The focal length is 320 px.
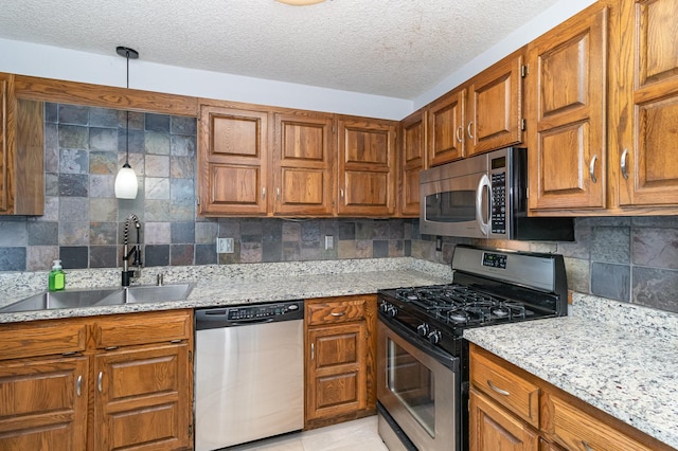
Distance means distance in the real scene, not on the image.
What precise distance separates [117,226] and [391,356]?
6.84 feet

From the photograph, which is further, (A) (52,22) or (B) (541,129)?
(A) (52,22)

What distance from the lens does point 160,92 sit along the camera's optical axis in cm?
226

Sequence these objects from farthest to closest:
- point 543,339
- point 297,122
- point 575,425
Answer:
point 297,122 → point 543,339 → point 575,425

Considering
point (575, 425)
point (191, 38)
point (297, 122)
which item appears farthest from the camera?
point (297, 122)

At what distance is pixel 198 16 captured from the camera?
1775 millimetres

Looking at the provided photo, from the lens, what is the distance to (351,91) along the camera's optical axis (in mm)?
2838

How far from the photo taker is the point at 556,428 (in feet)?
3.42

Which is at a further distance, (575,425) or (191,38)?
(191,38)

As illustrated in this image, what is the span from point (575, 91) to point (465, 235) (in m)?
0.86

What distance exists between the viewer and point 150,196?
2.37 m

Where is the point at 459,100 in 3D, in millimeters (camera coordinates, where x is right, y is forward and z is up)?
(731, 1967, 763)

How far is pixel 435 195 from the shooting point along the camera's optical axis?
218 cm

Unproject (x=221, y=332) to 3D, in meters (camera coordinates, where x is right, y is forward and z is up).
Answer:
(-0.69, 1.92, -0.64)

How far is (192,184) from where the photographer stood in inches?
97.0

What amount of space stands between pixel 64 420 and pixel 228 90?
230 cm

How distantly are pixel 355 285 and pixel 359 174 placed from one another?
0.87 m

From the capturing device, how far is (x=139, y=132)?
2340 mm

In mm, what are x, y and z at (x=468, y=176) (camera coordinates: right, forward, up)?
(735, 1833, 279)

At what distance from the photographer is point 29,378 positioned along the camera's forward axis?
1.63m

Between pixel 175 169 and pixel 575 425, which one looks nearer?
pixel 575 425

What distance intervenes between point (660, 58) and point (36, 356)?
9.49 feet

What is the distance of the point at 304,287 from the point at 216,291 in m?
0.57
